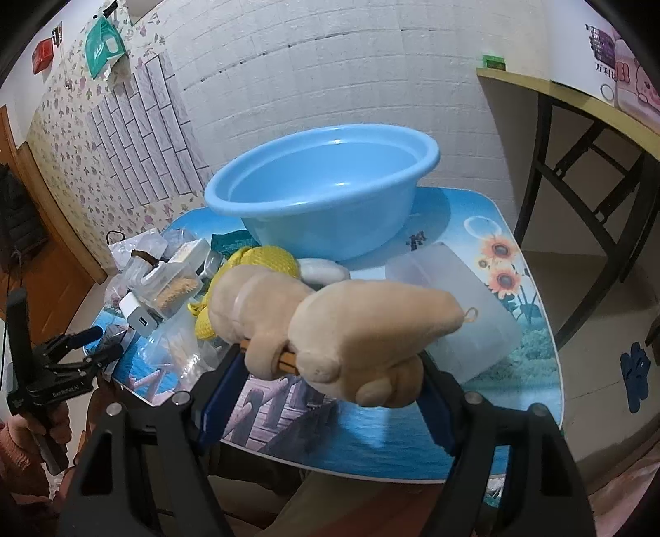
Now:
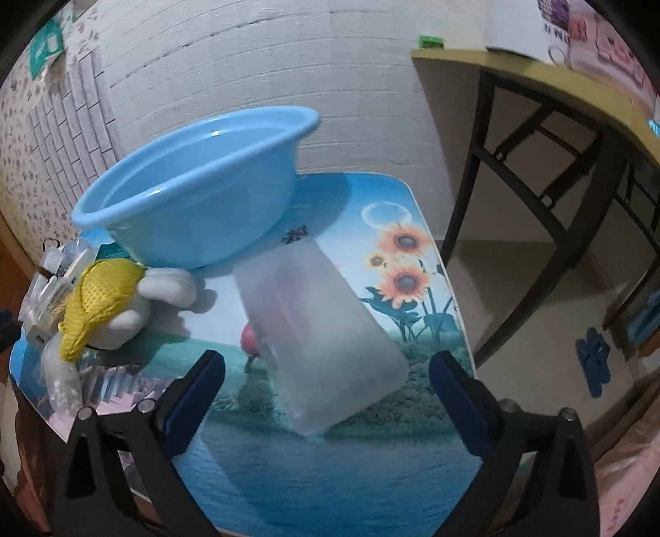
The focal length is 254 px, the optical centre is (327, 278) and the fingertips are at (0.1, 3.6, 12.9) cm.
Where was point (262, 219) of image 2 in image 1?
[392, 226]
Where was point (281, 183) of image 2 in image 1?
[412, 197]
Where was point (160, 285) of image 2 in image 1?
[322, 272]
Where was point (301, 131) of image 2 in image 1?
[434, 161]
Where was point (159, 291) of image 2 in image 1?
[322, 277]
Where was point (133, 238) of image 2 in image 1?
[273, 231]
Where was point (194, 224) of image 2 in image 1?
[340, 226]
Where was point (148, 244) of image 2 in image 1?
[295, 238]
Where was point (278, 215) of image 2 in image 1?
[402, 223]
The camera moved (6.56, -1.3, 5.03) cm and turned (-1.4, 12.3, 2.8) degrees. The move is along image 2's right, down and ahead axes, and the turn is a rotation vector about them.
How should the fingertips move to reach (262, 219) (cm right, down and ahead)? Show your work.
Same point in image 1: (392, 226)
Lens distortion: too large to triangulate
Depth by eye: about 19.7 cm
Right of the camera: about -5.3 cm
Down from the camera: about -4.8 cm
Offset = (right, down, depth) - fingertips = (-5.3, -4.8, 19.7) - (0.1, 3.6, 12.9) = (-5.4, -8.4, 6.8) cm
Would the fingertips close on that exact spot? no
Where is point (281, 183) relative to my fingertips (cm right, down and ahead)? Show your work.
Same point in image 1: (412, 197)
Lens distortion: too large to triangulate
Depth by eye: about 19.2 cm
Right of the camera: about -3.7 cm
Down from the camera: about -7.7 cm
Offset = (right, down, depth) - fingertips = (-3.7, -7.7, 19.2) - (0.1, 3.6, 12.9) = (-3.8, -11.3, 6.3) cm
Would the fingertips close on that exact spot? no
